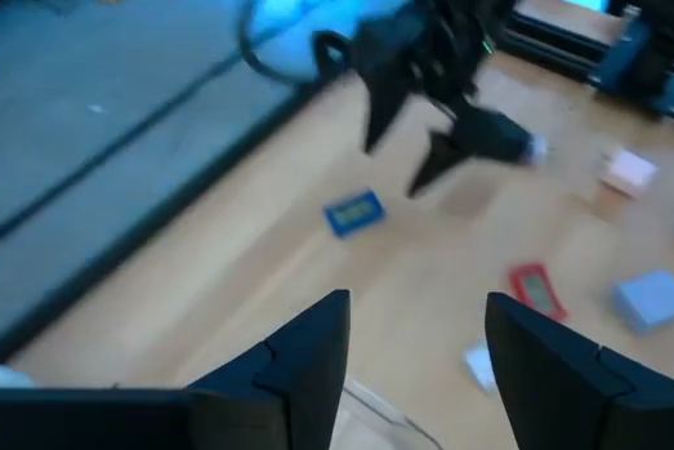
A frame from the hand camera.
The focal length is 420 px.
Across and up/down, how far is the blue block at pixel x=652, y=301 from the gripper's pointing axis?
It's 9.9 in right and 5.4 in down in the gripper's frame.
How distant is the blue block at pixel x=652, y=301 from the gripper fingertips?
That's about 15.2 in.
